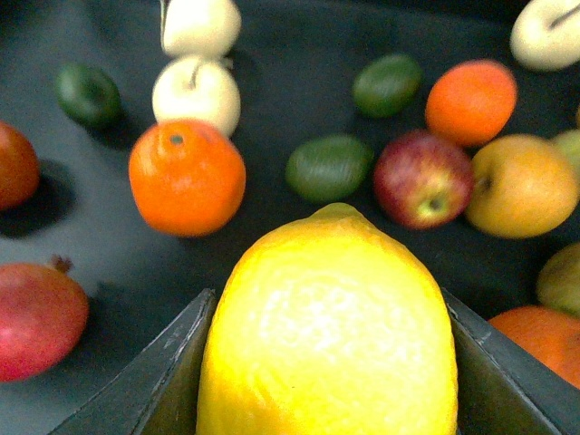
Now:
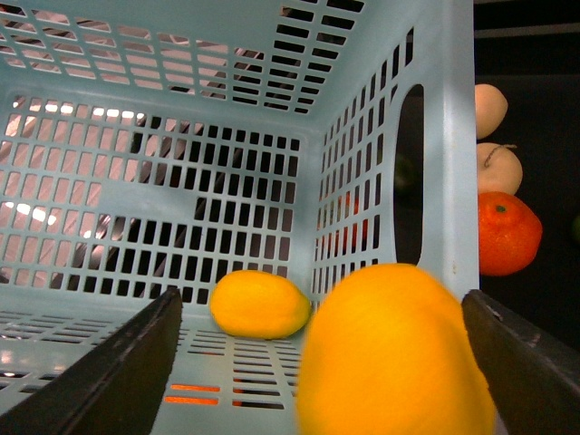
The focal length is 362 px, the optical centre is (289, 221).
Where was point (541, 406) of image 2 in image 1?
on the gripper
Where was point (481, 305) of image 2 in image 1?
on the gripper
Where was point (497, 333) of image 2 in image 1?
on the gripper
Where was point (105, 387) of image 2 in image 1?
on the gripper
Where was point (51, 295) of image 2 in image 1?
out of view
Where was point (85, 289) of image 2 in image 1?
out of view
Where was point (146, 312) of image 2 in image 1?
on the gripper
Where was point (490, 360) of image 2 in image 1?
on the gripper
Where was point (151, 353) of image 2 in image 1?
on the gripper
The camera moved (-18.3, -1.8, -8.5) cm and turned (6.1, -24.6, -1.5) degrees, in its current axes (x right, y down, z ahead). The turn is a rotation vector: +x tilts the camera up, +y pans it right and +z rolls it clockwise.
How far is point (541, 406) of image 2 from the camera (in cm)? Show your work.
Match in image 1: it moves with the camera, so can't triangulate
Estimated depth: about 7.3 cm
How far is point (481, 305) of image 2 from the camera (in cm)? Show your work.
Match in image 1: it moves with the camera, so can't triangulate
Estimated depth: about 9.1 cm
